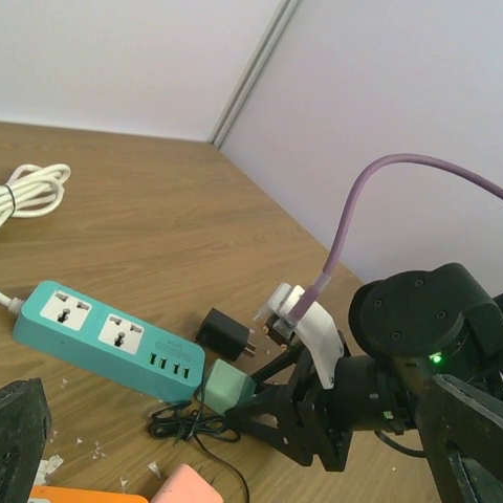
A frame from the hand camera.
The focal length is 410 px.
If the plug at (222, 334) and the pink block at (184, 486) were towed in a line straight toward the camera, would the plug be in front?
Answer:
no
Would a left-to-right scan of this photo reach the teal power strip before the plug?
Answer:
yes
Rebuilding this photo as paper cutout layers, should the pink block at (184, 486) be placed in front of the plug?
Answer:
yes
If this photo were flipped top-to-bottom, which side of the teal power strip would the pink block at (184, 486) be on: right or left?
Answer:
right
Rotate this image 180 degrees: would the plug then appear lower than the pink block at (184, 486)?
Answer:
yes
